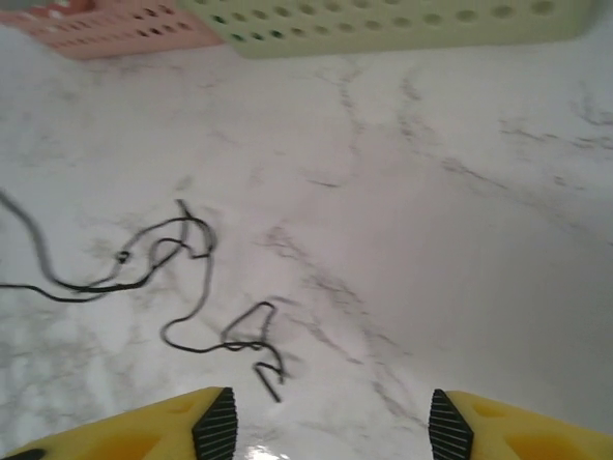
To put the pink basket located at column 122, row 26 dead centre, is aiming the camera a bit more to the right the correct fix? No
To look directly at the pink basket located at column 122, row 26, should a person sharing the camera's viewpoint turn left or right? Left
